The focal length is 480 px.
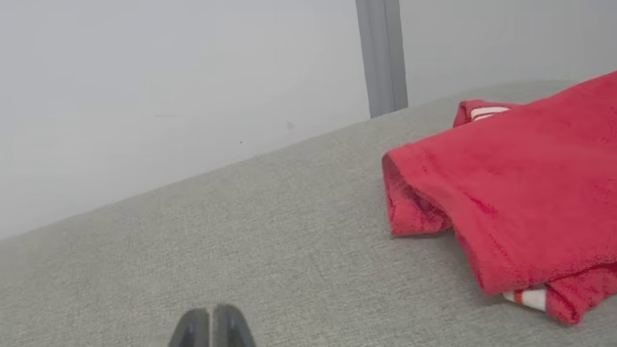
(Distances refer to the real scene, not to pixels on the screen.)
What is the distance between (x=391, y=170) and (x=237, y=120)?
0.336 m

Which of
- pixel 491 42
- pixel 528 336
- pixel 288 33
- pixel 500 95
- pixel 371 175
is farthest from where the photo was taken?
pixel 491 42

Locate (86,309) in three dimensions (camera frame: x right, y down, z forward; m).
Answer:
(-0.141, 0.087, 0.286)

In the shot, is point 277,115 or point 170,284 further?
point 277,115

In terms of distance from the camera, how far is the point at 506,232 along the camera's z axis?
0.250m

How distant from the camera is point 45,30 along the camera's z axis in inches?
20.81

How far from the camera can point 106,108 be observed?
581mm

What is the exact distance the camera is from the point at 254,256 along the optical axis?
0.307 m

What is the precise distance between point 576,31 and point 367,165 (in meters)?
0.559

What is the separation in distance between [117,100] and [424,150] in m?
0.407

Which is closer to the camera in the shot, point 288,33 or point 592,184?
point 592,184

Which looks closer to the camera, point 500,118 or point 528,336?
point 528,336

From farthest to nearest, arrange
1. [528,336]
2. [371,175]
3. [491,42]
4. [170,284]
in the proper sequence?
[491,42] > [371,175] > [170,284] > [528,336]

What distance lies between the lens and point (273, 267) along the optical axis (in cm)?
29.5

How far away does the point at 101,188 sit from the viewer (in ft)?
2.016

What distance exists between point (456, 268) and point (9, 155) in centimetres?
54.4

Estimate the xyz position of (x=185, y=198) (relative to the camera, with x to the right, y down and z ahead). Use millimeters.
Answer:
(-105, 21, 409)

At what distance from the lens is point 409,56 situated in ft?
2.458

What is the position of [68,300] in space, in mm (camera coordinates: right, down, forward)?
(-161, 85, 299)

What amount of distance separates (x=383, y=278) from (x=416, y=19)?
0.539 m

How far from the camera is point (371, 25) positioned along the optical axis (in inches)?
27.32

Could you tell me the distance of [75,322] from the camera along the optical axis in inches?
10.92

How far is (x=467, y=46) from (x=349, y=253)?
55.8cm
